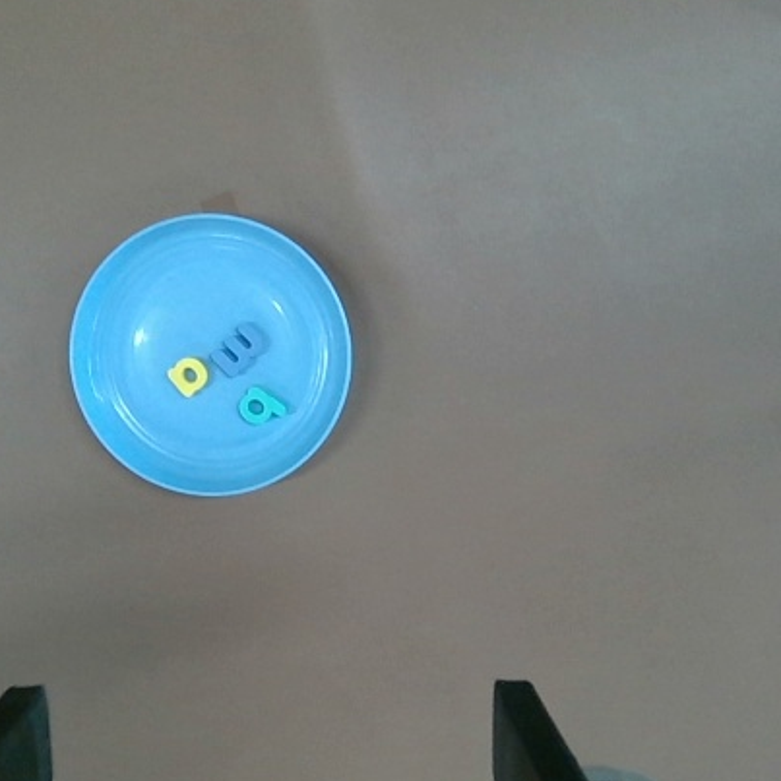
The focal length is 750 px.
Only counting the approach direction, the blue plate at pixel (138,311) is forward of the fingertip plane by 38 cm.
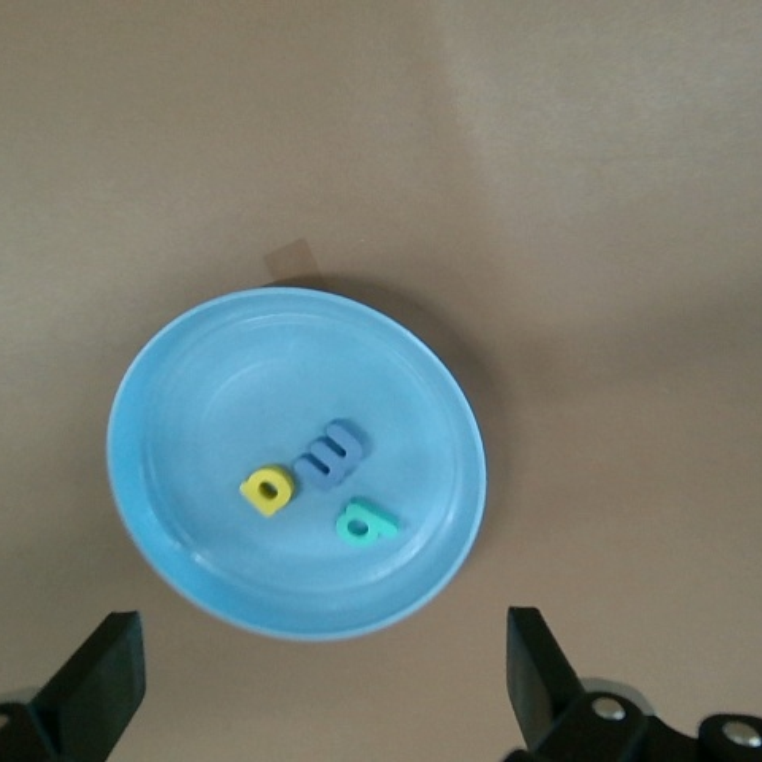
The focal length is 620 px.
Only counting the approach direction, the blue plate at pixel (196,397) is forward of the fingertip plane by 17 cm.
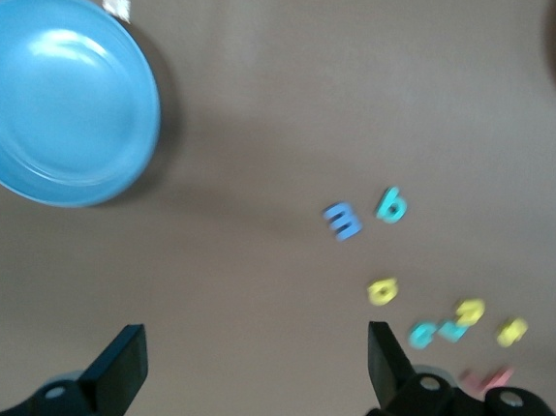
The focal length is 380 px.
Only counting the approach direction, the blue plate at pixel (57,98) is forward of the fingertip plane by 21 cm.
